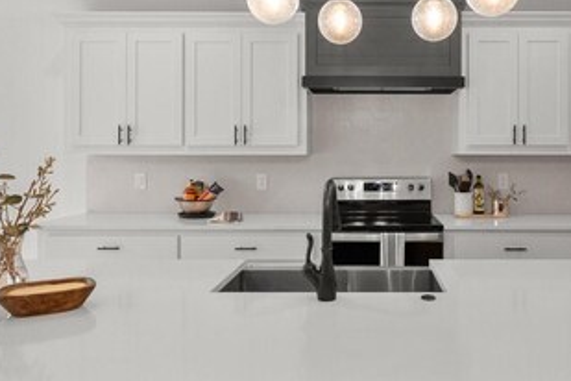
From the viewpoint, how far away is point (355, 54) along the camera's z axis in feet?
11.1

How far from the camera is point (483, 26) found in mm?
3461

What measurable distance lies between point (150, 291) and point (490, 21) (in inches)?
109

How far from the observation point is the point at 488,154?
11.9 feet

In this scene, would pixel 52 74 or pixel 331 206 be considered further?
pixel 52 74

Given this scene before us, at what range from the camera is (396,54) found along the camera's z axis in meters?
3.35

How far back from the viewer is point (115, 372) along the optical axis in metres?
1.19

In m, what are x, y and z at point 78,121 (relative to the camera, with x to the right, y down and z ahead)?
(-1.31, -0.45, 3.71)

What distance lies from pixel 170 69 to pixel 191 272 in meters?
1.92

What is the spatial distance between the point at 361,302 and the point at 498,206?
2373 mm

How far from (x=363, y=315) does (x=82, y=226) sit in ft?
7.87

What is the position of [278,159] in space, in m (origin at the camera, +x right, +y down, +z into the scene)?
(-0.04, -0.22, 3.96)

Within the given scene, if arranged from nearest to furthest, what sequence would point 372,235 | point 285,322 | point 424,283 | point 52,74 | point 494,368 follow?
point 494,368
point 285,322
point 424,283
point 372,235
point 52,74

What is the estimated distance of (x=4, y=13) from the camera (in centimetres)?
400

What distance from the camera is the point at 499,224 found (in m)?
3.34

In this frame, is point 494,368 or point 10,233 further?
point 10,233

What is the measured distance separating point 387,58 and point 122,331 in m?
2.45

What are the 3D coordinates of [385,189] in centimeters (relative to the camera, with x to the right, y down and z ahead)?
(70, -1, 384)

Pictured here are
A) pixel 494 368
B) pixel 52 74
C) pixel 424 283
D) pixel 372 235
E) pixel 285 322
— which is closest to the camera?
pixel 494 368

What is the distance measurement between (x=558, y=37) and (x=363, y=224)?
1745mm

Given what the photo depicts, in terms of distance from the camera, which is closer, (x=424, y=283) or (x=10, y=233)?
(x=10, y=233)

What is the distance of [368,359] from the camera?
122 cm

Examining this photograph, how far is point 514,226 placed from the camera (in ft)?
10.7
